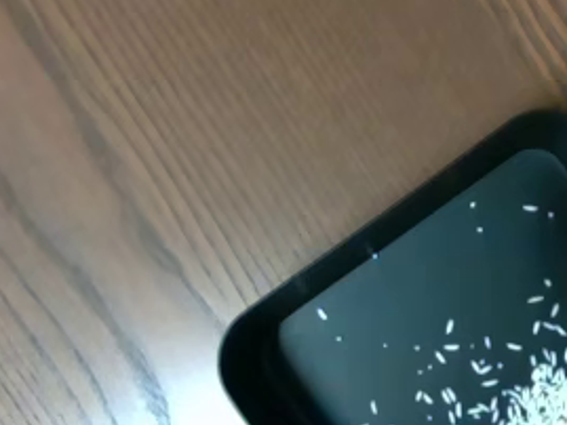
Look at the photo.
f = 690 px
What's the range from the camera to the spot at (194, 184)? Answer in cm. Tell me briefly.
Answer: Seen from the camera, the spot at (194, 184) lies at a depth of 34.4 centimetres.
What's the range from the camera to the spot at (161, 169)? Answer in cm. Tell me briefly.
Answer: Seen from the camera, the spot at (161, 169) lies at a depth of 34.9 centimetres.
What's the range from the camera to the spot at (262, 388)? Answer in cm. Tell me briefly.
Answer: Seen from the camera, the spot at (262, 388) lies at a depth of 32.7 centimetres.
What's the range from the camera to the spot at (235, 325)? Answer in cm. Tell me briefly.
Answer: Seen from the camera, the spot at (235, 325) lies at a depth of 32.6 centimetres.
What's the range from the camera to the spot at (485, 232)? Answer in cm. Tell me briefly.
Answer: Seen from the camera, the spot at (485, 232) lies at a depth of 31.0 centimetres.
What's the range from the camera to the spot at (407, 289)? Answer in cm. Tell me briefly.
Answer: Seen from the camera, the spot at (407, 289) lies at a depth of 31.6 centimetres.
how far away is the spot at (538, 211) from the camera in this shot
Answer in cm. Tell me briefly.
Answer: The spot at (538, 211) lies at roughly 30.6 centimetres from the camera.
